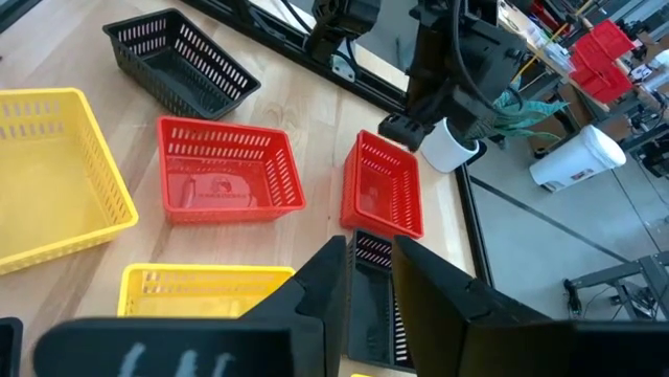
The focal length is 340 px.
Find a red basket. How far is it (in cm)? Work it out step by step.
Position in the image: (228, 171)
Opposite edges: (229, 124), (233, 221)
Span in pixels = √((233 - 229)² + (221 - 124)²) = 97 px
True span ≈ 11.3 cm
Depth = focal length · true span / span in pixels = 340 · 11.3 / 97 = 39.6 cm
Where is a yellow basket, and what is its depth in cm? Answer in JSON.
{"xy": [66, 202], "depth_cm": 31.3}
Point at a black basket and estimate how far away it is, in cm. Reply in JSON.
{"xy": [168, 56], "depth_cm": 46.7}
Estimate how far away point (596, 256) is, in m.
2.862
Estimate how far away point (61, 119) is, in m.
0.326
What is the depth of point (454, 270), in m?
0.077
